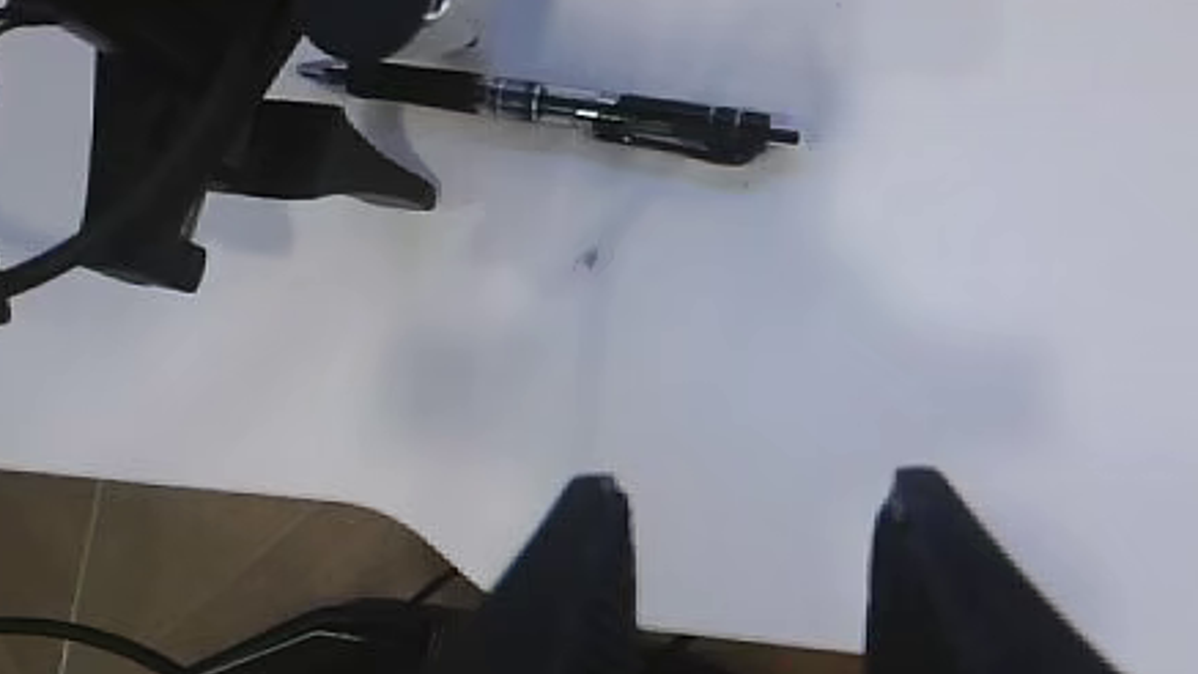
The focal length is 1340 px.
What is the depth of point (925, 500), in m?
0.112
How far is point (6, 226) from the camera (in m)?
0.397
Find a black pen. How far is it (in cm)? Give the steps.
Pixel: (708, 132)
Opposite edges: (309, 79), (795, 145)
Apparent span = sqrt((795 - 309)**2 + (145 - 79)**2) = 490 px
True span ~ 14.4 cm
Depth = focal length * true span / apparent span = 1340 * 14.4 / 490 = 39.4 cm
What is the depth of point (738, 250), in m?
0.373
